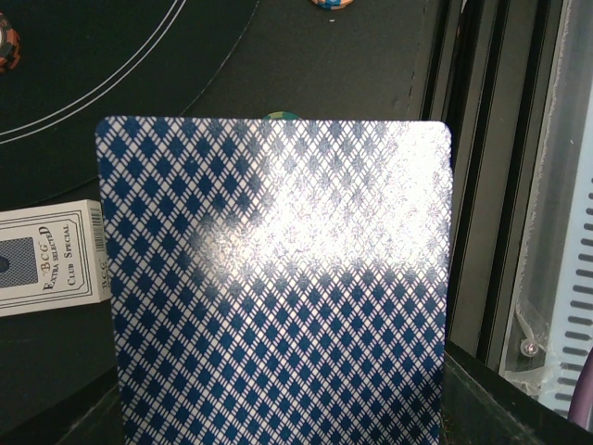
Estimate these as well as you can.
Estimate the distance from the camera to the card box at (46,255).
Answer:
Around 22.2 centimetres.
Estimate the distance from the camera to the spot at pixel (317,95).
Answer:
Around 25.3 centimetres.
Estimate the distance from the camera to the spot at pixel (201,143).
Answer:
Around 6.1 centimetres.
Estimate the distance from the camera to the spot at pixel (129,430).
Answer:
Around 6.5 centimetres.
Estimate the distance from the camera to the spot at pixel (310,61).
Answer:
Around 25.4 centimetres.
Estimate the distance from the camera to the spot at pixel (452,31).
Answer:
Around 26.3 centimetres.
Say the depth of the spot at pixel (490,185).
Answer:
Around 25.7 centimetres.
